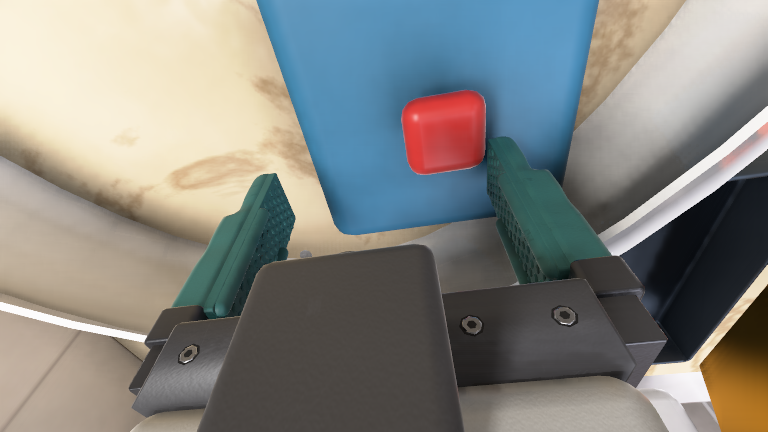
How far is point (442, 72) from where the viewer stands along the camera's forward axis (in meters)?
0.136

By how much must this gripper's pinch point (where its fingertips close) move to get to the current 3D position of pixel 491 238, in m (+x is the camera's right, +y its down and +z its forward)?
(0.075, 0.032, 0.076)

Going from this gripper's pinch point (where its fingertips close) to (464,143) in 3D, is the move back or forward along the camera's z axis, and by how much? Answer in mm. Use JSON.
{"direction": "back", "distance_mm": 30}

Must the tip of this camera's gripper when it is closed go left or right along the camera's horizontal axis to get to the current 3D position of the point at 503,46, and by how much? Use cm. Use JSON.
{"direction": "right", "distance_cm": 4.7}

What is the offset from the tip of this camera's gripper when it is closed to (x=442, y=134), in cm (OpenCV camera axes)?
(2.2, -1.4, -3.2)

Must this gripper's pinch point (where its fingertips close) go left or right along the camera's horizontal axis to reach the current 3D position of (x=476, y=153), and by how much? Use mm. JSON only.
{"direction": "right", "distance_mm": 36}

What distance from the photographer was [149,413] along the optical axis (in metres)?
0.067

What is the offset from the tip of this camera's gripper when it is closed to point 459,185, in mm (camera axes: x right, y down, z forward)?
(39, 1, 13)

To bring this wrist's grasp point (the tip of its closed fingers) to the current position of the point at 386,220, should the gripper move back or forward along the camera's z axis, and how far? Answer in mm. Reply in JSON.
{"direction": "forward", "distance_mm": 28}

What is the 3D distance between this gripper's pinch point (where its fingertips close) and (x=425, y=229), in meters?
0.120

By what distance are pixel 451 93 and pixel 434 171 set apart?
0.030 metres

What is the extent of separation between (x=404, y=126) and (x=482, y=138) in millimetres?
30

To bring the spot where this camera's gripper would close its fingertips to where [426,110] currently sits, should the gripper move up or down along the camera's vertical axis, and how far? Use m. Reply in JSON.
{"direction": "up", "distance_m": 0.022}

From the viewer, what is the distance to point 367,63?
13.4 cm

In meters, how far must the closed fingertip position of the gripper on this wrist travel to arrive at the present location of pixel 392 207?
0.025

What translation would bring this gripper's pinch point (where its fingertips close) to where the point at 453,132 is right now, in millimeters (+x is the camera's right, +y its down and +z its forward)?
(26, -15, -33)

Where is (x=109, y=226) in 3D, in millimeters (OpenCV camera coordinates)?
(-205, 8, 250)

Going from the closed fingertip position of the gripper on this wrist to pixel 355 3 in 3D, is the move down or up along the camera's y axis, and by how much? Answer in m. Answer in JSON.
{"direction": "up", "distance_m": 0.061}

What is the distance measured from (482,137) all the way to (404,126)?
3.0 cm

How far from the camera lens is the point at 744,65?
144 millimetres
